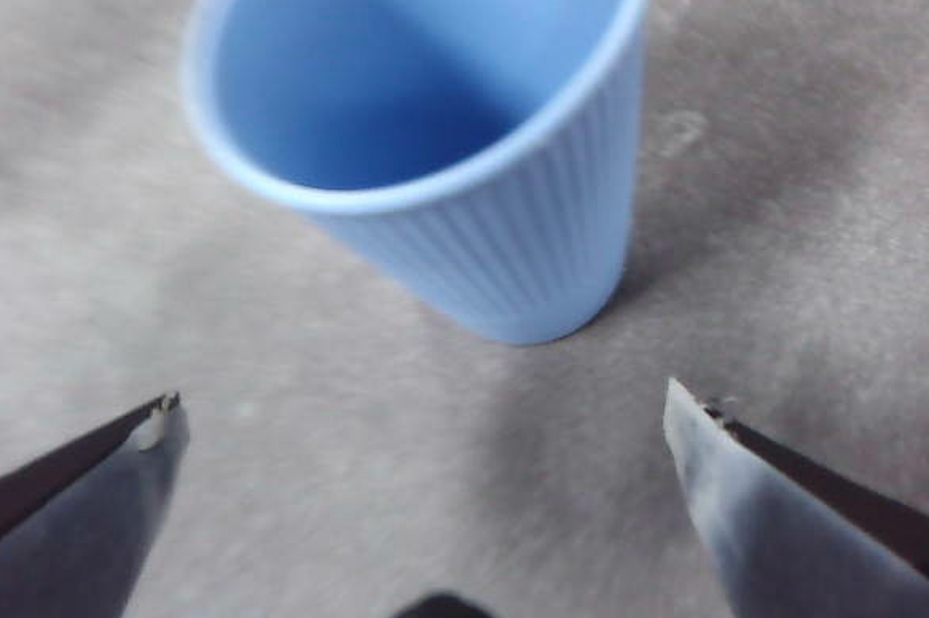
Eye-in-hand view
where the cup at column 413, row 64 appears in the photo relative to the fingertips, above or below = Above.
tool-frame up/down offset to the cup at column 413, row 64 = 0.056 meters up.
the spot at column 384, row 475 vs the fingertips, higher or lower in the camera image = Lower.
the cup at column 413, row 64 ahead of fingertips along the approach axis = 0.074 meters.
